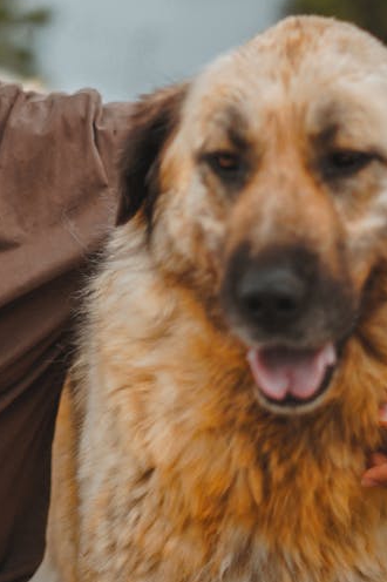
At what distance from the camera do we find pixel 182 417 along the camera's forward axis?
2272mm

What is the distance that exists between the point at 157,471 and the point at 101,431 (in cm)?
18

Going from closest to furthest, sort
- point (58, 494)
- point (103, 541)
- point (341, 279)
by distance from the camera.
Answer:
1. point (341, 279)
2. point (103, 541)
3. point (58, 494)

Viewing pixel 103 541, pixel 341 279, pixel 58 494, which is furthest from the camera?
pixel 58 494

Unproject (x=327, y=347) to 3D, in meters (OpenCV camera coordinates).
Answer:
(0.23, 0.09, 2.05)

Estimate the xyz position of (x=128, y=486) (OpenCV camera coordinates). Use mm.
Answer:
(-126, 373, 2323)

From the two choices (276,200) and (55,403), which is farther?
(55,403)

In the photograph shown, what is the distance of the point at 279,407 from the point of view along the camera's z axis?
2.06 metres

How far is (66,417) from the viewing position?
285cm

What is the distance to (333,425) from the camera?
2249 mm

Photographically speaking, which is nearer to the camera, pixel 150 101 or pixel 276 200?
pixel 276 200

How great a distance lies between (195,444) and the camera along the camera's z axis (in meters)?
2.26

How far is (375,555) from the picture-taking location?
7.64 ft

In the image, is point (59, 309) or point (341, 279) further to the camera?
point (59, 309)

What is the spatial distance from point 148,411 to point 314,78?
0.71 m

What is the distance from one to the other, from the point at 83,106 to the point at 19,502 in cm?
89

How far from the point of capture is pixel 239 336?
6.64 ft

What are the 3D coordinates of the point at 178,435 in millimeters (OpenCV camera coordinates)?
(-29, 270, 2266)

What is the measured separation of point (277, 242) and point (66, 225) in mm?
718

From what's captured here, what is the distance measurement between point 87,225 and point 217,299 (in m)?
0.53

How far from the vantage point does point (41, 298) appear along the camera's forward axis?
101 inches

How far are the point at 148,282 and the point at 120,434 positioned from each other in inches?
11.8

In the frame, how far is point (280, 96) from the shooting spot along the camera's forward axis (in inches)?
82.4
